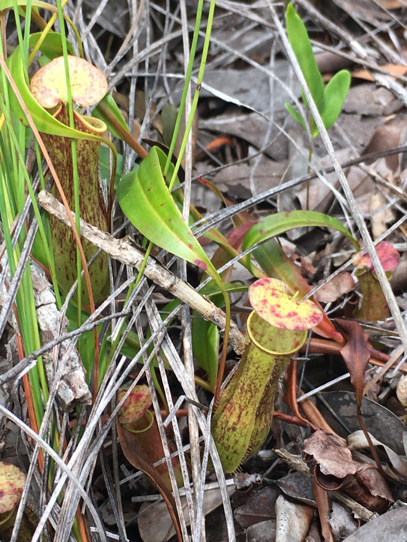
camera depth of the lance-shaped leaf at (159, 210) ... 32.0 centimetres.
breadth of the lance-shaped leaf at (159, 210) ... 2.3 centimetres.
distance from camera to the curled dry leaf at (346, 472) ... 31.0 centimetres.
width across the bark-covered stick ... 0.9 centimetres.
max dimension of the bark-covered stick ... 13.1 centimetres.
